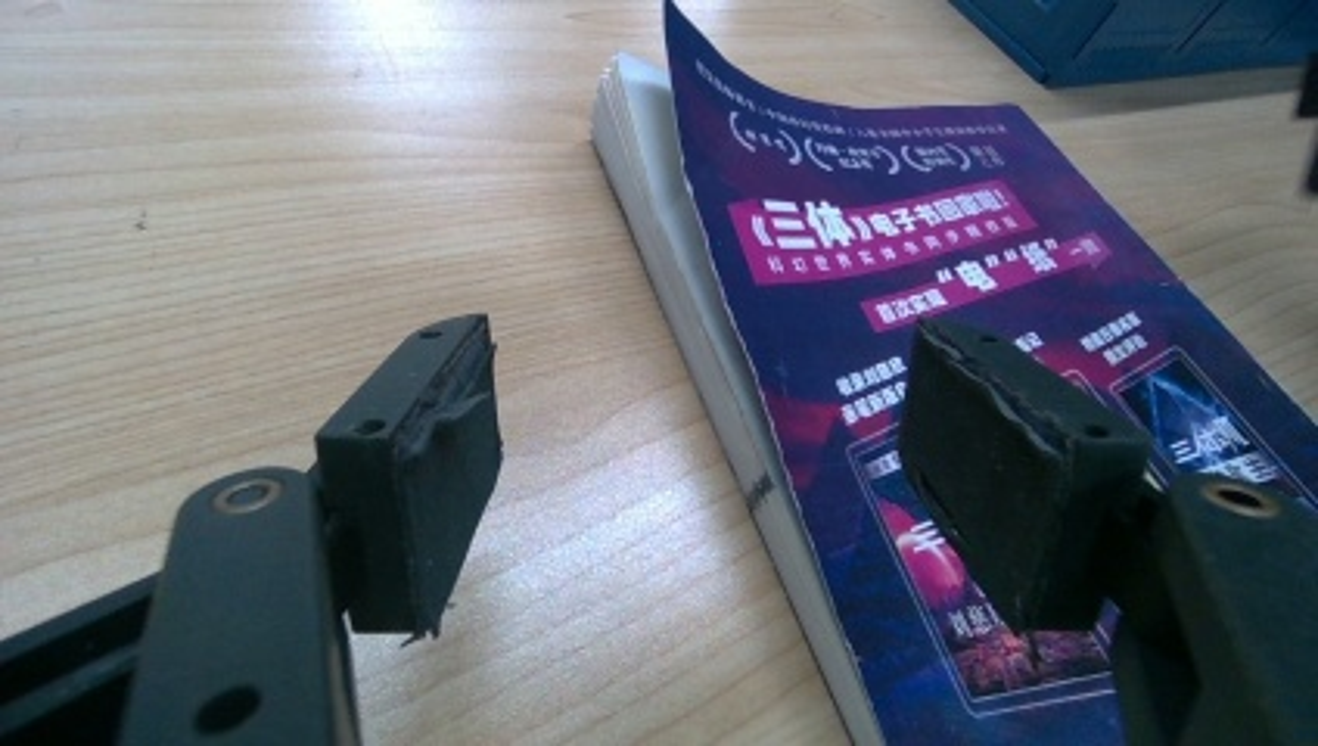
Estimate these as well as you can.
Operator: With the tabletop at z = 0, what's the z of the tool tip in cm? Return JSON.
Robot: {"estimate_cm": 5.1}
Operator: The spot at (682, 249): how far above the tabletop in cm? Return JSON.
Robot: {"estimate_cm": 1.9}
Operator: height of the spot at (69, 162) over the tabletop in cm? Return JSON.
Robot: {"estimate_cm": 0.0}
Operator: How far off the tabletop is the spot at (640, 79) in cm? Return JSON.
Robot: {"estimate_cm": 3.0}
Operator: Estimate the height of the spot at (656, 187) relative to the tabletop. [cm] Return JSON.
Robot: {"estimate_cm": 2.2}
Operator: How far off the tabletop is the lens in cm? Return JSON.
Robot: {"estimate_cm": 13.4}
